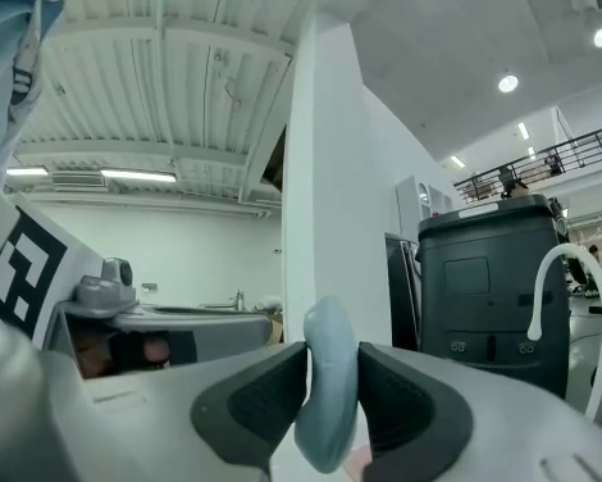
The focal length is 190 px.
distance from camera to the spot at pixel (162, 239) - 350 centimetres.
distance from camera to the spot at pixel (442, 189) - 233 centimetres.
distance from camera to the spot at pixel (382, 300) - 48 centimetres.
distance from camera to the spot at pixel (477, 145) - 400 centimetres.
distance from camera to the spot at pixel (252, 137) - 239 centimetres.
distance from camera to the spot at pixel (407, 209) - 190 centimetres.
